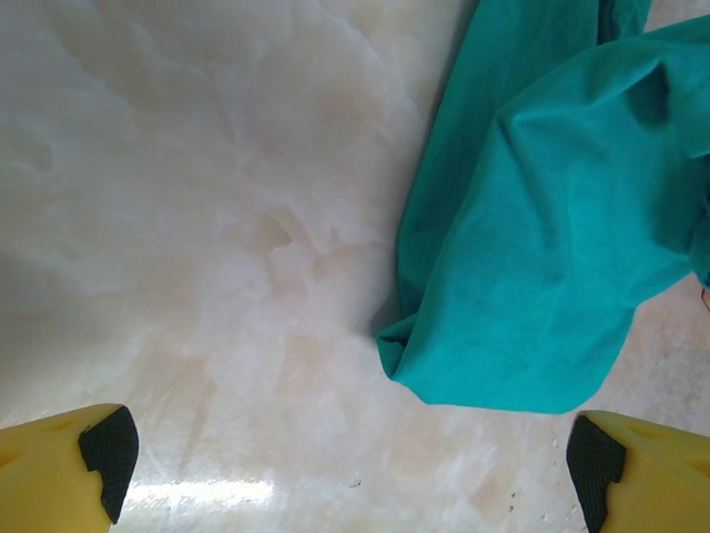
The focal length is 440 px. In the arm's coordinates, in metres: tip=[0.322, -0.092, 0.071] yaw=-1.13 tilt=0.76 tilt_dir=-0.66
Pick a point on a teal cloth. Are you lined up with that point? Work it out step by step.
Teal cloth: at (553, 213)
Going straight down, the gripper lands at: (232, 359)
Error right in the picture ≈ 0.105 m
Error up in the picture ≈ 0.046 m
Picture right, in the arm's axes = (cos(yaw), sin(yaw)) = (cos(-1.13), sin(-1.13)) = (0.427, -0.904)
Picture up, in the arm's axes = (-sin(yaw), cos(yaw)) = (0.904, 0.427)
Move = error right × picture right + error up × picture up = 0.105 × (0.427, -0.904) + 0.046 × (0.904, 0.427) = (0.086, -0.075) m
Goal = tip + move = (0.322, -0.092) + (0.086, -0.075) = (0.408, -0.167) m
Length of the move = √(0.086² + (-0.075)²) = 0.114 m
Lined up (within 0.02 m)? 0.114 ≥ 0.02, so no
